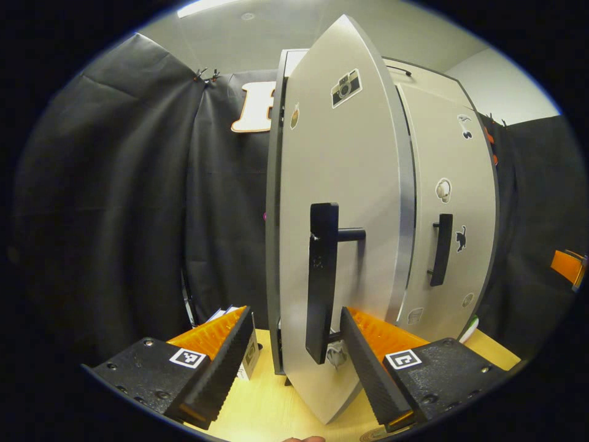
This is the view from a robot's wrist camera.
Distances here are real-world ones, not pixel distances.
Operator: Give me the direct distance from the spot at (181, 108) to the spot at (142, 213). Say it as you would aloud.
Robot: Forty-six centimetres.
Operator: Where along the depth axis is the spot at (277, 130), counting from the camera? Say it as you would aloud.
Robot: Thirty-two centimetres.
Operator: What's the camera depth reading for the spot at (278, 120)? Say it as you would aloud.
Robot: Thirty-two centimetres.
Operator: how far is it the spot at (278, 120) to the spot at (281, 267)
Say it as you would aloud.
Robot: Thirty centimetres.
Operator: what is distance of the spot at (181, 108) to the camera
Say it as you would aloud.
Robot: Fifty-three centimetres.
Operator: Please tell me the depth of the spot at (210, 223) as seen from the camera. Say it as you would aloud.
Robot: Seventy centimetres.
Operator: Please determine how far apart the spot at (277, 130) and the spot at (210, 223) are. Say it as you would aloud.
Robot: Fifty-two centimetres.
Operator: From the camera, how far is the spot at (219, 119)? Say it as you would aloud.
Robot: Sixty-seven centimetres.
